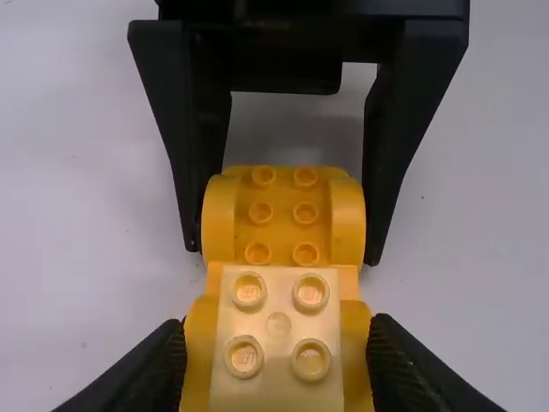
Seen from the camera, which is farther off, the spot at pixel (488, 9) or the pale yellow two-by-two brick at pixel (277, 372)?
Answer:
the spot at pixel (488, 9)
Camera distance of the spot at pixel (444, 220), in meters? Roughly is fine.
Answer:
0.16 metres
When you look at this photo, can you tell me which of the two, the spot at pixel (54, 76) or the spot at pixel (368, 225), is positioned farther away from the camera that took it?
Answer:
the spot at pixel (54, 76)
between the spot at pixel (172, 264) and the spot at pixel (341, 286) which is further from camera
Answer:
the spot at pixel (172, 264)
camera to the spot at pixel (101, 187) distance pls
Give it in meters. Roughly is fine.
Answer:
0.17 metres
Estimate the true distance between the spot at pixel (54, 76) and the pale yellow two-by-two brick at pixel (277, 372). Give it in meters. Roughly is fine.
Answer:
0.21 metres
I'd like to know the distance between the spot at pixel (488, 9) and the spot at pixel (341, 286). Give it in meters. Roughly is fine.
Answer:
0.23 metres
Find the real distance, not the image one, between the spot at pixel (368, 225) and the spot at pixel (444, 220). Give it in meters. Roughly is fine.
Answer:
0.05 metres
